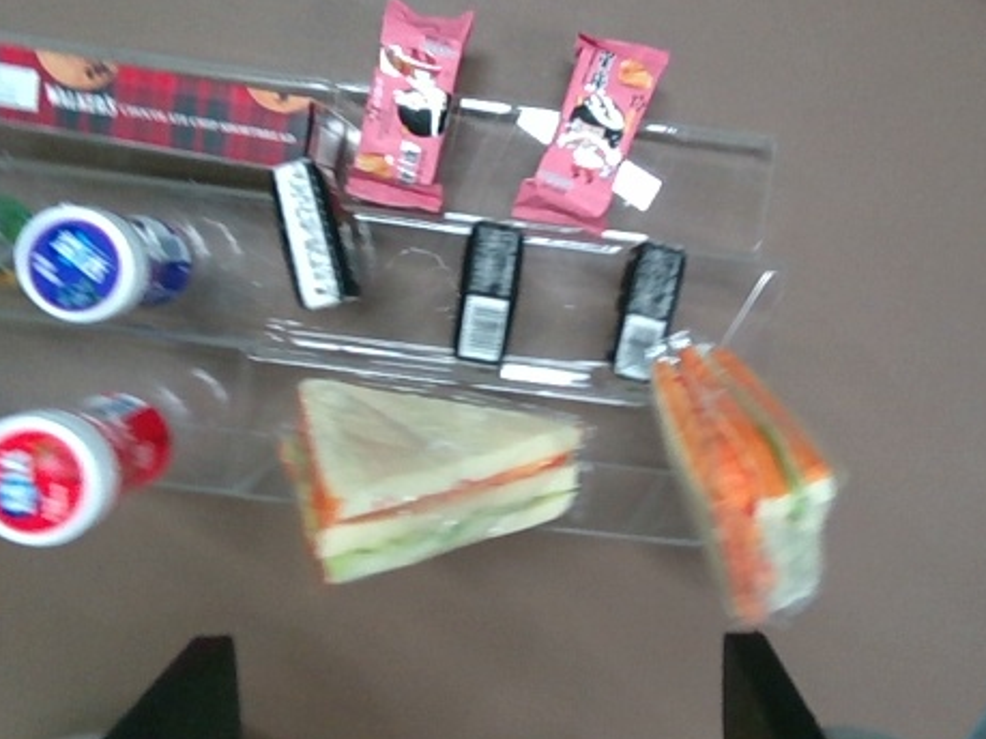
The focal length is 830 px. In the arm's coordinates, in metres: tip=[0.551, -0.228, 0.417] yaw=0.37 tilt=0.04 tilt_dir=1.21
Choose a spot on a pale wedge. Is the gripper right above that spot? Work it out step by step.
Pale wedge: pixel (435, 480)
Going straight down, the gripper lands at: (508, 414)
Error right in the picture ≈ -0.031 m
Error up in the picture ≈ -0.016 m
Picture right, in the arm's axes = (cos(yaw), sin(yaw)) = (cos(0.37), sin(0.37)) = (0.932, 0.362)
Picture up, in the arm's axes = (-sin(yaw), cos(yaw)) = (-0.362, 0.932)
Move = error right * picture right + error up * picture up = -0.031 * (0.932, 0.362) + (-0.016) * (-0.362, 0.932) = (-0.023, -0.026) m
Target = tip + move = (0.551, -0.228) + (-0.023, -0.026) = (0.528, -0.254) m
Distance to move = sqrt((-0.023)^2 + (-0.026)^2) = 0.035 m
Lined up (within 0.02 m)? 0.035 >= 0.02, so no
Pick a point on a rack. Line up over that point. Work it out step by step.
Rack: pixel (553, 344)
Going straight down, the gripper lands at: (508, 414)
Error right in the picture ≈ 0.029 m
Error up in the picture ≈ 0.022 m
Picture right, in the arm's axes = (cos(yaw), sin(yaw)) = (cos(0.37), sin(0.37)) = (0.932, 0.362)
Picture up, in the arm's axes = (-sin(yaw), cos(yaw)) = (-0.362, 0.932)
Move = error right * picture right + error up * picture up = 0.029 * (0.932, 0.362) + 0.022 * (-0.362, 0.932) = (0.019, 0.031) m
Target = tip + move = (0.551, -0.228) + (0.019, 0.031) = (0.570, -0.197) m
Distance to move = sqrt(0.019^2 + 0.031^2) = 0.036 m
Lined up before moving (within 0.02 m)? 0.036 >= 0.02, so no
